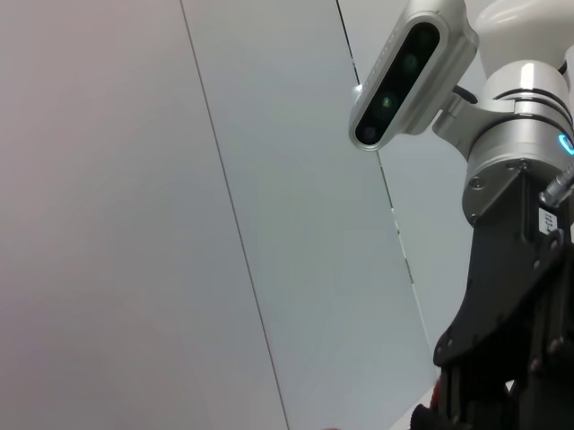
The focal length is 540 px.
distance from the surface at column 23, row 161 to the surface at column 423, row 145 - 26.0 in.
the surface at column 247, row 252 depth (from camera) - 26.3 in.
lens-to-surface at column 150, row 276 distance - 21.7 in.
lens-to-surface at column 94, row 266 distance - 20.0 in.
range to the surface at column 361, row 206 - 35.7 in.
